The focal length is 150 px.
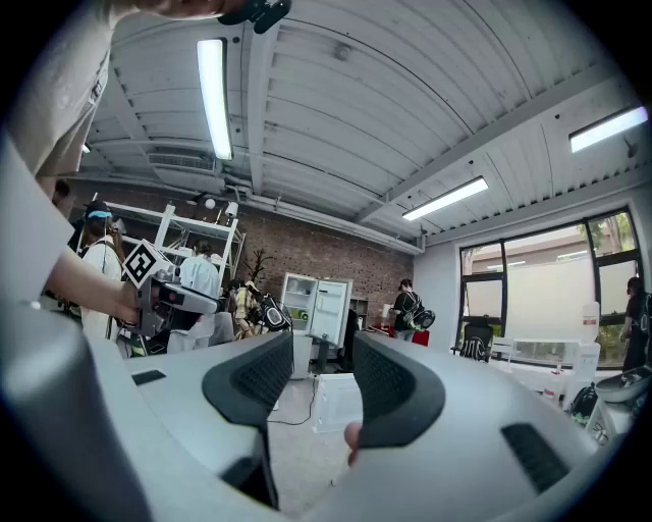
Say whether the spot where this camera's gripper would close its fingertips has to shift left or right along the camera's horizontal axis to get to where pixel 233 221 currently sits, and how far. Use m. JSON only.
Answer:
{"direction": "left", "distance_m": 1.201}

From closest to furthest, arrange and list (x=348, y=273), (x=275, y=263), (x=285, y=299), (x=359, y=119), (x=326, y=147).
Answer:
(x=359, y=119)
(x=326, y=147)
(x=285, y=299)
(x=275, y=263)
(x=348, y=273)

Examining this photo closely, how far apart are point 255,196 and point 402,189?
7.302 ft

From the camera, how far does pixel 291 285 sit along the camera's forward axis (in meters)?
2.32

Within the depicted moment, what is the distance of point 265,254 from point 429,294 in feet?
12.07

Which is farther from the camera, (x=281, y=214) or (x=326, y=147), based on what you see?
(x=281, y=214)

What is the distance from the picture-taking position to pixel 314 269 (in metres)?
2.83

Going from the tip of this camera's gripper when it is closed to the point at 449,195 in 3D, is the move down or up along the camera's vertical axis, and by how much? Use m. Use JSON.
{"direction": "up", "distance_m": 0.787}

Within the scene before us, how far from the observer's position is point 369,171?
6.219 feet

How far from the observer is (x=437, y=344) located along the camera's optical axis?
2684mm

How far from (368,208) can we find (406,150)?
4.341ft

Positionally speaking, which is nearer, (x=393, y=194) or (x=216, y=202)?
(x=393, y=194)

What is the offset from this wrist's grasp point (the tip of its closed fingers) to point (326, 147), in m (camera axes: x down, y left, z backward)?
(-1.380, -0.006, -1.505)

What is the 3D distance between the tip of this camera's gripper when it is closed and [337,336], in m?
1.86

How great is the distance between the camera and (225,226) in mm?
1769

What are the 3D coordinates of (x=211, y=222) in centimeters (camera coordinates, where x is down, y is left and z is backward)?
(-61.4, 199.9, -227.4)

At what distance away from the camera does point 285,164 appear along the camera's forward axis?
1768 mm

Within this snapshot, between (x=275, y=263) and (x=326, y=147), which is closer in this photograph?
(x=326, y=147)

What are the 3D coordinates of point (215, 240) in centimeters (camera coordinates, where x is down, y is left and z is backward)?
(-30.6, 188.5, -227.2)

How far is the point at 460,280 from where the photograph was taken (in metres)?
2.70

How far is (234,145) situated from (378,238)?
116.53 inches

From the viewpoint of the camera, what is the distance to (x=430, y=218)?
267.1 centimetres

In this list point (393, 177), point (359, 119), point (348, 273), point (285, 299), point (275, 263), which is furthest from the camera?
point (348, 273)

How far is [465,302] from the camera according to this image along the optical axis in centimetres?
254.3

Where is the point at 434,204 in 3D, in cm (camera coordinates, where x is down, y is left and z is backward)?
(-68.7, -137.9, -167.4)

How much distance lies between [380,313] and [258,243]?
2.88 m

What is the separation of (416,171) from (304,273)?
2.36 metres
